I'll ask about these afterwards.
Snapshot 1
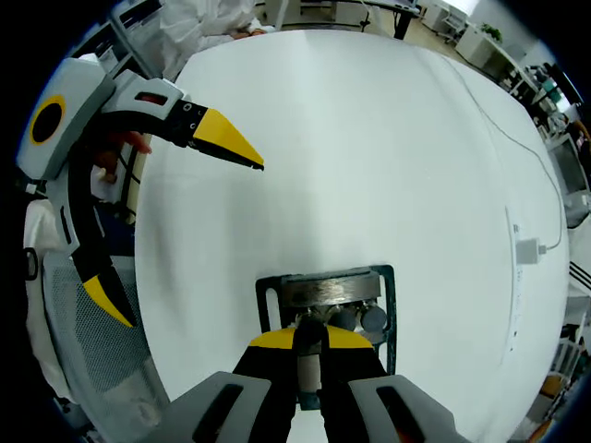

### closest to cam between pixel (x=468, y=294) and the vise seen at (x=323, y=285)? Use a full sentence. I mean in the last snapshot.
From the camera's viewpoint, the closer of pixel (x=468, y=294) and the vise seen at (x=323, y=285) is the vise seen at (x=323, y=285).

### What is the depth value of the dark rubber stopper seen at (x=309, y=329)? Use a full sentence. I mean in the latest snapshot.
The photo places the dark rubber stopper seen at (x=309, y=329) at a depth of 4.6 inches.

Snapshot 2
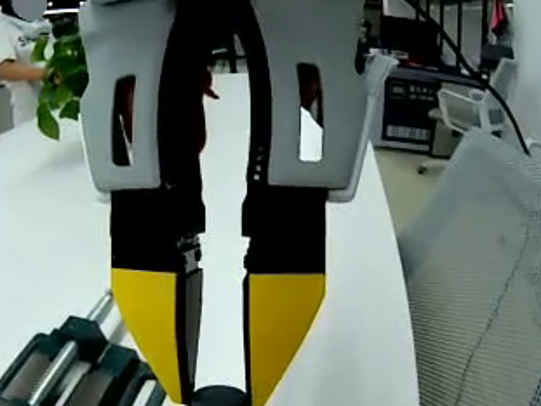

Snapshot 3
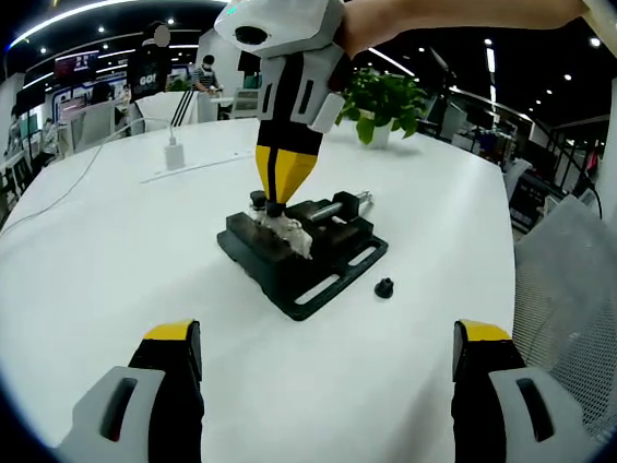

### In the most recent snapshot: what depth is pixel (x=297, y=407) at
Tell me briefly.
The camera is separated from pixel (x=297, y=407) by 4.7 inches.

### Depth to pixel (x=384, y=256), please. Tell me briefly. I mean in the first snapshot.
The scene depth at pixel (x=384, y=256) is 7.4 inches.

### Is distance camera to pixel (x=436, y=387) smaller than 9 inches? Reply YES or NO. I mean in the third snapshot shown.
YES

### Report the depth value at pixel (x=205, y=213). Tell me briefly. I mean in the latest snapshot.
The camera is separated from pixel (x=205, y=213) by 11.7 inches.

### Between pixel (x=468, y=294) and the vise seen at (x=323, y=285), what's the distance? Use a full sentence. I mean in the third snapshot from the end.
Going straight from pixel (x=468, y=294) to the vise seen at (x=323, y=285) covers 8.1 inches.

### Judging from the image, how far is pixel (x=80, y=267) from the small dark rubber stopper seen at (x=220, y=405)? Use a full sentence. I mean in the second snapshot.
The estimated distance from the small dark rubber stopper seen at (x=220, y=405) to pixel (x=80, y=267) is 12.9 inches.

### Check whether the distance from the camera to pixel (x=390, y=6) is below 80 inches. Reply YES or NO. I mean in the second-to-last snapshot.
NO

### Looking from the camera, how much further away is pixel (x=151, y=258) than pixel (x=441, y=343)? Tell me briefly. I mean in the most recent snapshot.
The range offset of pixel (x=151, y=258) beyond pixel (x=441, y=343) is 1.9 inches.

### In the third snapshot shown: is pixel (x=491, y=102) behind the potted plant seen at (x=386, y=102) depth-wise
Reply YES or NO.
YES

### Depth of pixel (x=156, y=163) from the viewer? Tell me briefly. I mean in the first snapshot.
The distance between the lens and pixel (x=156, y=163) is 8.3 inches.

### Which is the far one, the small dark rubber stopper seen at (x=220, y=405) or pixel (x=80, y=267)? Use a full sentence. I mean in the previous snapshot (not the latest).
As for the small dark rubber stopper seen at (x=220, y=405) and pixel (x=80, y=267), the farther away is pixel (x=80, y=267).

